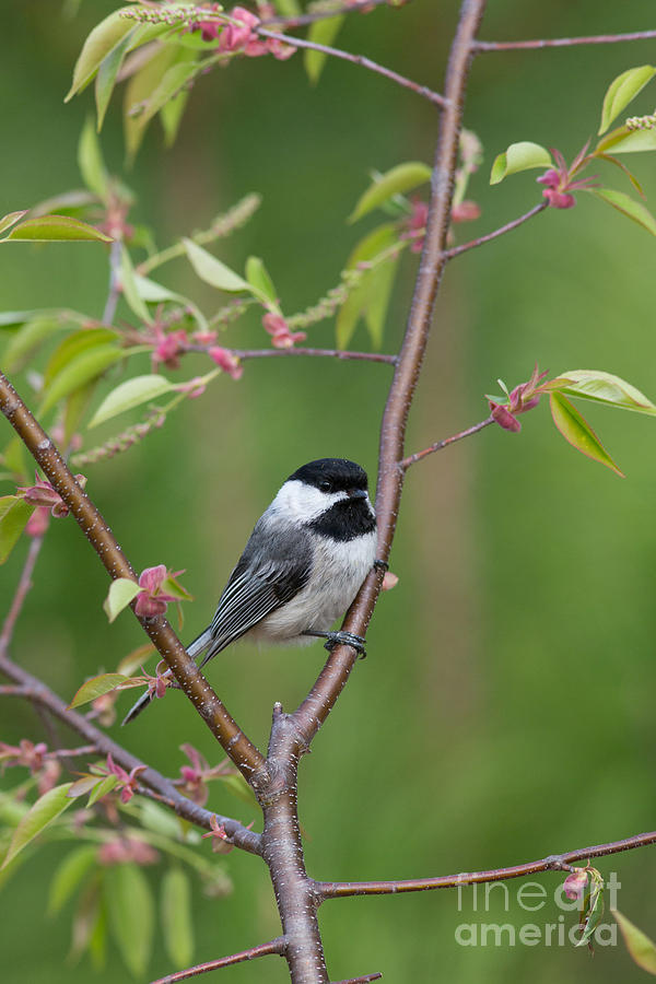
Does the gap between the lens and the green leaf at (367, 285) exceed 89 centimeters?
No.

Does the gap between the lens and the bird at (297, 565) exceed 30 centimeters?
Yes.

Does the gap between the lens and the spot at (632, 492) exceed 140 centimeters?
No.

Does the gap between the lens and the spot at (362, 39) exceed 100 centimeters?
No.

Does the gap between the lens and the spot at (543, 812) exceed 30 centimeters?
Yes.

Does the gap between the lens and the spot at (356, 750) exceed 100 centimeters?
No.

